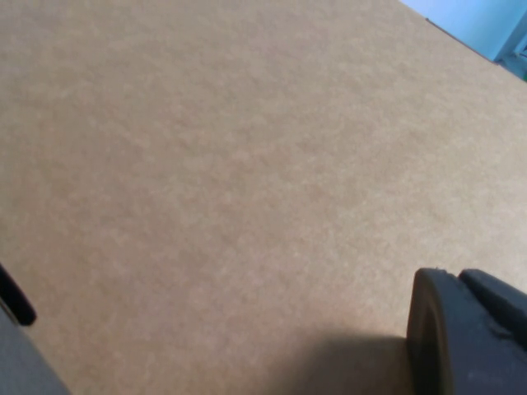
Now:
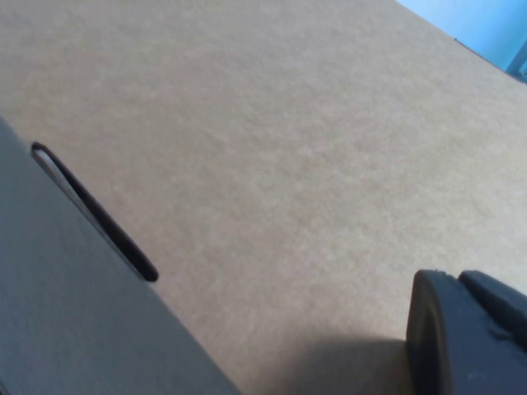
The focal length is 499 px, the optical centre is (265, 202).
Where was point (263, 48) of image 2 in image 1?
[204, 37]
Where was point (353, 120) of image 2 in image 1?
[301, 116]
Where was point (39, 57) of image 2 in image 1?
out of view
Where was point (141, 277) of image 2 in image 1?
[14, 321]
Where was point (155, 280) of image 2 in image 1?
[31, 323]
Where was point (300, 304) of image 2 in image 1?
[212, 342]
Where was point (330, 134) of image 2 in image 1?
[272, 133]
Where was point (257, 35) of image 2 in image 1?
[199, 22]
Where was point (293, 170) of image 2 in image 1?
[223, 178]
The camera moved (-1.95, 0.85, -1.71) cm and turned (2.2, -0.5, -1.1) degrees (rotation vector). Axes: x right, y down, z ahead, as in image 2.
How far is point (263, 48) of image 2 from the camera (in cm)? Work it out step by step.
Match in image 1: (204, 37)
Lens distortion: small
Without the rotation = (204, 37) rotated by (-2.2, 0.5, 1.1) degrees = (212, 57)
Shift in x = 212 − 263 = -51 px
Pixels from centre = 212 − 265 = -53 px
Depth = (focal length × move right − pixels from centre × move ahead) / shift = (499 × (-1.95) − (-53) × (-1.71)) / (-51) = (-973.05 − 90.63) / (-51) = -1063.68 / (-51) = 20.9 cm
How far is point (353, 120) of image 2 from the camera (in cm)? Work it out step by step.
Match in image 1: (301, 116)
Lens distortion: small
Without the rotation = (301, 116) rotated by (-2.2, 0.5, 1.1) degrees = (307, 136)
Shift in x = 307 − 353 = -46 px
Pixels from centre = 307 − 265 = 42 px
Depth = (focal length × move right − pixels from centre × move ahead) / shift = (499 × (-1.95) − 42 × (-1.71)) / (-46) = (-973.05 − (-71.82)) / (-46) = -901.23 / (-46) = 19.6 cm
